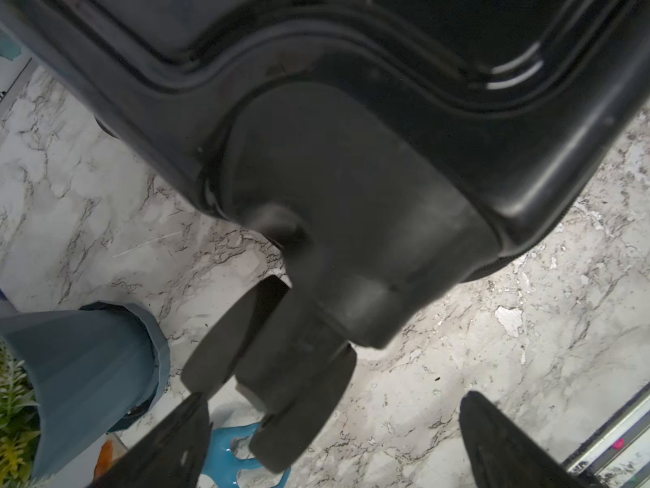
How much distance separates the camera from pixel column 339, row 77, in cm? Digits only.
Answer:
6.1
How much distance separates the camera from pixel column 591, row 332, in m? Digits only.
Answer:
0.252
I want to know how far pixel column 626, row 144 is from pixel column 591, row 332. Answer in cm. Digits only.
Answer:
16.5
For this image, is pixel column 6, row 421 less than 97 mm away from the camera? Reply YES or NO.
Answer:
NO.
